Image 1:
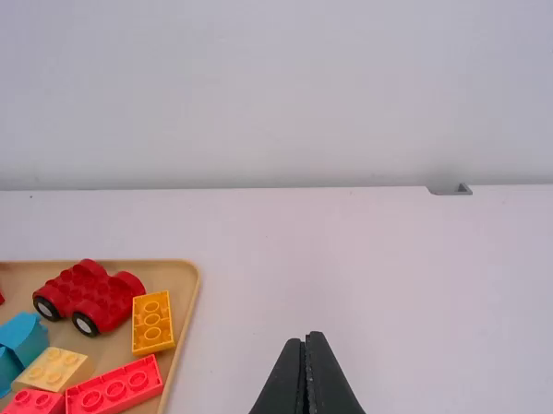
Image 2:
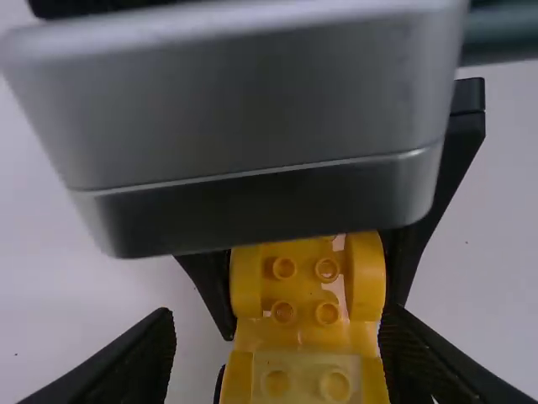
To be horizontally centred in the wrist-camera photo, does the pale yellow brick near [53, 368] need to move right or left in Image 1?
Right
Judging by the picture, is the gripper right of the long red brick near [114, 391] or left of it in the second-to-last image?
Right
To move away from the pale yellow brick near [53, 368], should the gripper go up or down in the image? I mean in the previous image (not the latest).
Up
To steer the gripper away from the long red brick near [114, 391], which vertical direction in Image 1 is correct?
Up
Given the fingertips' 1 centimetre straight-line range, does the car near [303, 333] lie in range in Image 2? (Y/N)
N
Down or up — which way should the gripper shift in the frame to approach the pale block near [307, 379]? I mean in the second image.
Down
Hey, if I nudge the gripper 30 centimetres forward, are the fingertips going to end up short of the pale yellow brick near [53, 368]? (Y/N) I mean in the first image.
N
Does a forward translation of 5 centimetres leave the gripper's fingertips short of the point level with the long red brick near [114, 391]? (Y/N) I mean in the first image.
Y
